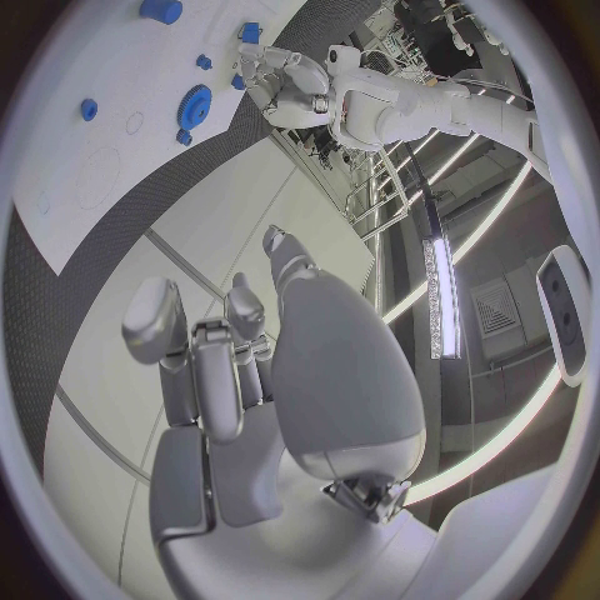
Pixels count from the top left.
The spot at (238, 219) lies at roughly 1016 millimetres from the camera.
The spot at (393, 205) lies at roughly 2816 millimetres from the camera.
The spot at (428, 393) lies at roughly 1566 millimetres from the camera.
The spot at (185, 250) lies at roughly 833 millimetres from the camera.
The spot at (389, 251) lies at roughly 2823 millimetres from the camera.
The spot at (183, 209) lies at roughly 811 millimetres from the camera.
